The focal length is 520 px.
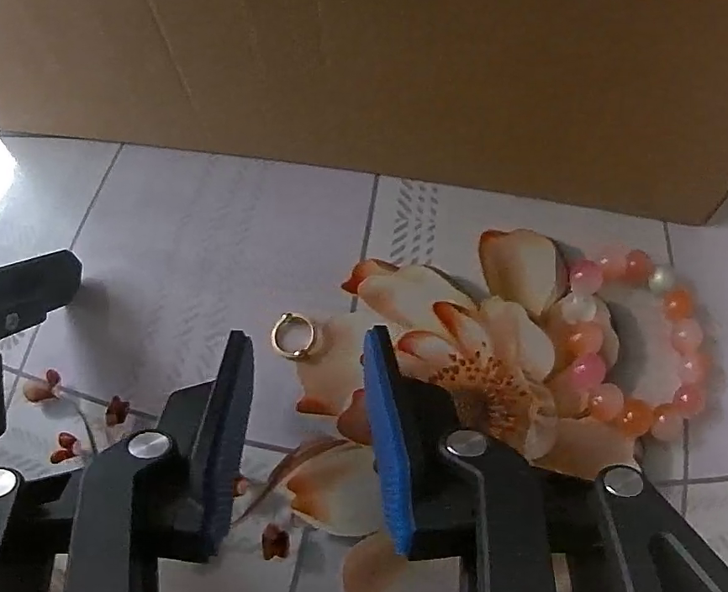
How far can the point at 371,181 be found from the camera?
6.30 inches

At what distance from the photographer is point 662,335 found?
13.1cm

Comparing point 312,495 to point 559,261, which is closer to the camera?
point 312,495

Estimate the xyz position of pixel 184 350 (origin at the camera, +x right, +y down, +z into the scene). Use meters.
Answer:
(-0.050, 0.016, 0.139)

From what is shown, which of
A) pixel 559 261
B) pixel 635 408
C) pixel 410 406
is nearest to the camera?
pixel 410 406

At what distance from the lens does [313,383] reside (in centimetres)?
13.4

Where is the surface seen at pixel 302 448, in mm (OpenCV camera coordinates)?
(-15, 39, 126)

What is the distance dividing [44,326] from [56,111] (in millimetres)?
83

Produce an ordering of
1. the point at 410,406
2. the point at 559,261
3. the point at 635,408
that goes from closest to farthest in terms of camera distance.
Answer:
the point at 410,406
the point at 635,408
the point at 559,261

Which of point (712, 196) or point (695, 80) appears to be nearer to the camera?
point (695, 80)

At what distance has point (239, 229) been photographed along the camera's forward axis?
155 mm

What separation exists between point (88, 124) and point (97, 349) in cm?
8.6

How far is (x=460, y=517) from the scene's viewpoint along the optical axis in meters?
0.073

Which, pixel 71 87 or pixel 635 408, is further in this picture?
pixel 71 87

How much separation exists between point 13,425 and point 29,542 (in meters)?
0.087

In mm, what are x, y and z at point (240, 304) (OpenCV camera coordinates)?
(-35, 3, 144)

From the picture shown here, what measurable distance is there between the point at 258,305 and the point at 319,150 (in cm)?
5.1

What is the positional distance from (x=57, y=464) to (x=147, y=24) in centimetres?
12.6

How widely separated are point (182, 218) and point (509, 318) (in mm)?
105

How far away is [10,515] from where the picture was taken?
5.9cm

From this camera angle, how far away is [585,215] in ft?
0.493

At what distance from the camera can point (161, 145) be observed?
0.168 metres

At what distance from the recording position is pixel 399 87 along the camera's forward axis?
12.3cm
